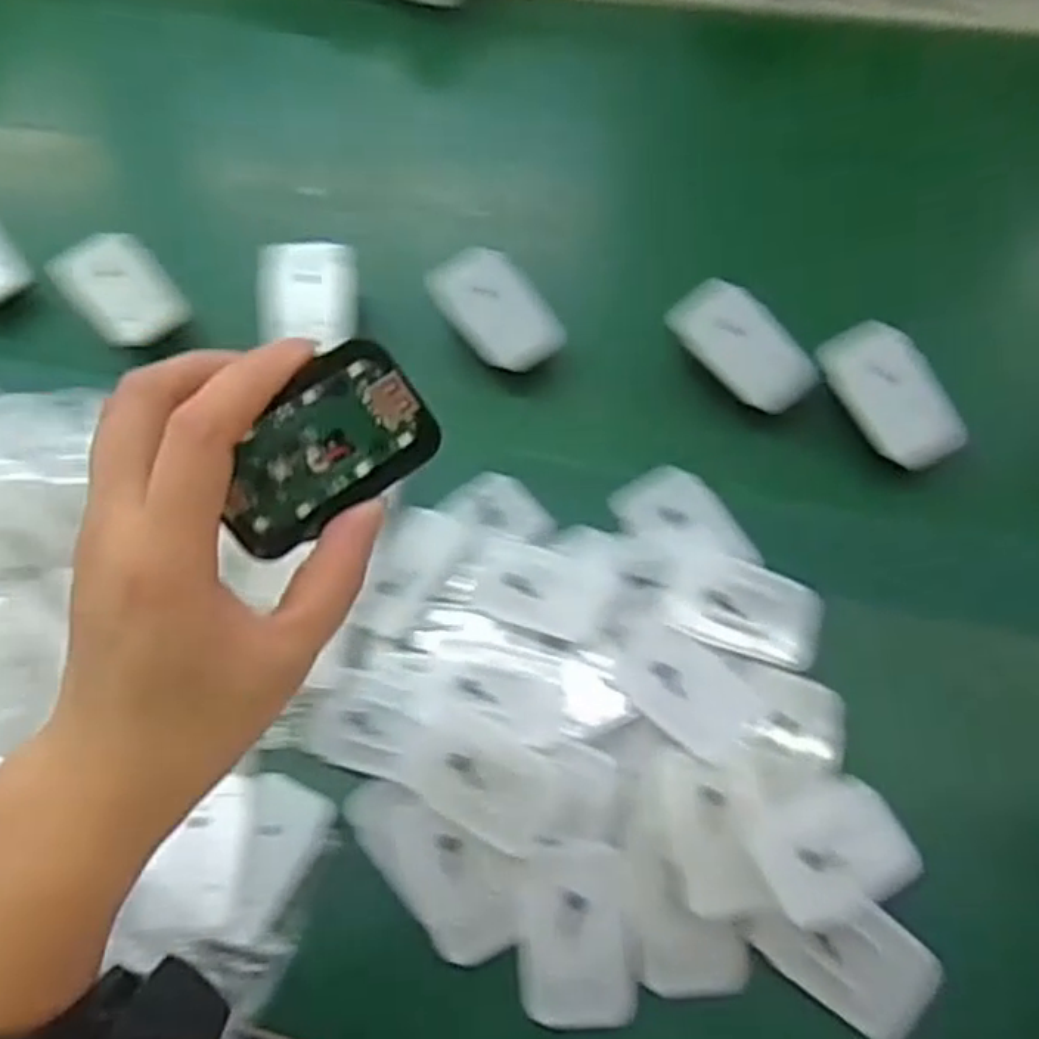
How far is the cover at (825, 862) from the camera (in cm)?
40.9
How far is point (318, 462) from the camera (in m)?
0.28
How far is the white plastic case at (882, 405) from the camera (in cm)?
49.9
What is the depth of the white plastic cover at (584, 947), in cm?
40.8
